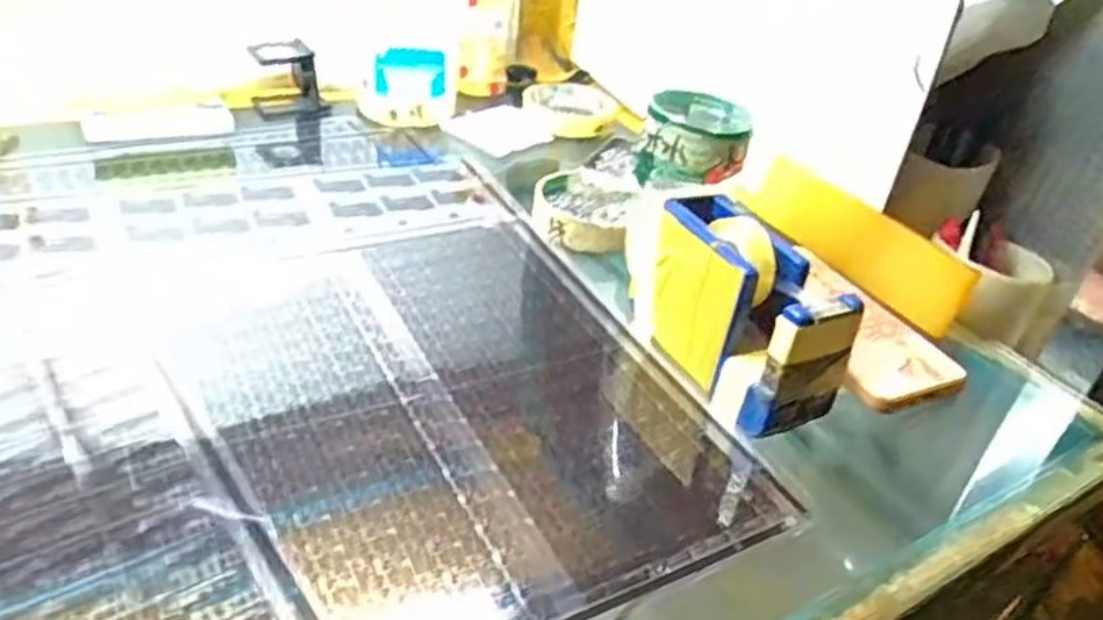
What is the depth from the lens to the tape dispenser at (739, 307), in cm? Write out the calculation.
Edge pixels: (655, 247), (838, 393)
Actual size across the line of sight ≈ 12.4 cm
Size in pixels = √((838 − 655)² + (393 − 247)²) = 234 px
Focal length ≈ 820 px
Depth = focal length × actual size / size in pixels = 820 × 12.4 / 234 = 43.5 cm
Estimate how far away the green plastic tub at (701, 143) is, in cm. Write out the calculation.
Edge pixels: (645, 132), (753, 132)
Actual size across the line of sight ≈ 6.5 cm
Size in pixels = 753 − 645 = 108 px
Depth = focal length × actual size / size in pixels = 820 × 6.5 / 108 = 49.4 cm
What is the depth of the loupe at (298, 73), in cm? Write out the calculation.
Edge pixels: (251, 101), (323, 101)
Actual size across the line of sight ≈ 5.8 cm
Size in pixels = 323 − 251 = 72 px
Depth = focal length × actual size / size in pixels = 820 × 5.8 / 72 = 66.1 cm
